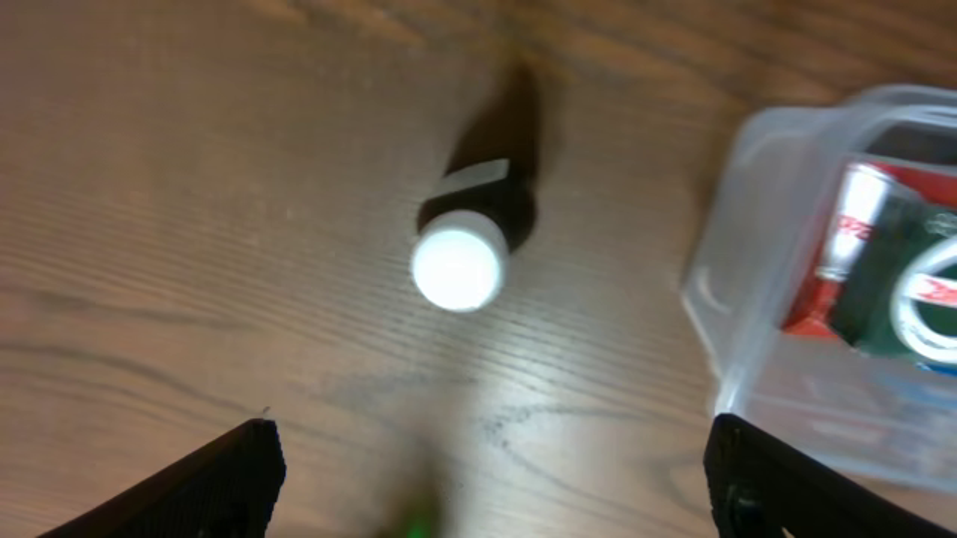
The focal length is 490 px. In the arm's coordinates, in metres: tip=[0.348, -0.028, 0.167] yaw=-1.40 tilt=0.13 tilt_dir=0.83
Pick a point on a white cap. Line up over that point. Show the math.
White cap: pixel (459, 254)
Where the gripper would land: (497, 301)
Gap right in the image ≈ -0.011 m
Gap up in the image ≈ 0.016 m
Image right, in the arm's axes = (cos(yaw), sin(yaw)) = (cos(-1.40), sin(-1.40)) = (0.170, -0.985)
Image up, in the arm's axes = (-sin(yaw), cos(yaw)) = (0.985, 0.170)
Move = gap right × image right + gap up × image up = -0.011 × (0.170, -0.985) + 0.016 × (0.985, 0.170) = (0.014, 0.014) m
New position = tip + move = (0.348, -0.028) + (0.014, 0.014) = (0.362, -0.014) m
Distance to move = √(0.014² + 0.014²) = 0.01980 m
Lined up already (within 0.02 m)? 0.01980 < 0.02, so yes
